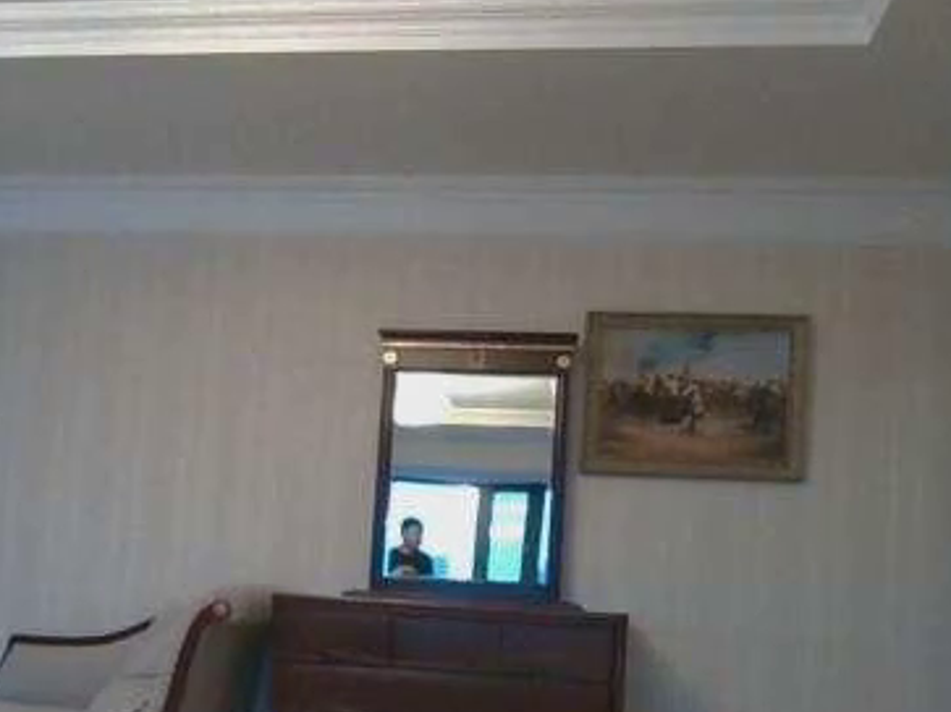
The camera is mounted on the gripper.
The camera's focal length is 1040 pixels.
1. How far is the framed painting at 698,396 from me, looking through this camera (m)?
3.72 m.
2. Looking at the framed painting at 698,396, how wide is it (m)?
0.77 m.
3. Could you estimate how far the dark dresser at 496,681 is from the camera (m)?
3.24 m.
